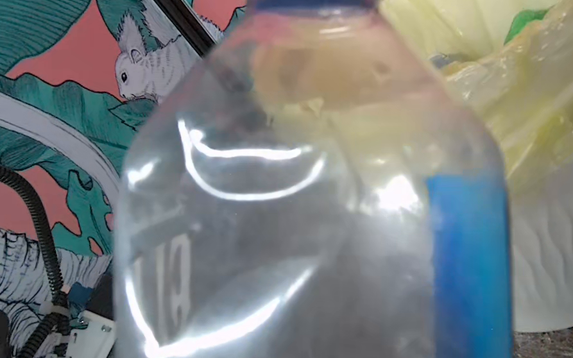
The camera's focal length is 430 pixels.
Prompt: Which is the far one, the spot at (570, 42) or the spot at (99, 124)?
Response: spot at (99, 124)

Prompt: The spot at (570, 42) from the spot at (29, 47), distance? Give it in cm. No need to be exact.
Response: 70

Prompt: Tell me the distance from the viewpoint to the spot at (552, 95). Give it in cm. No need to be exact.
Response: 18

Prompt: camera-to-spot at (110, 36) minus camera-to-spot at (542, 0)? Give it in cm. No need to be exact.
Response: 38

Prompt: Please report the distance between the lens and the spot at (564, 178). Give it in cm. No need to be exact.
Response: 23

Prompt: How far away does the spot at (29, 47) sit from the point where this was shot? Give it in cm. No need to be exact.
Response: 65

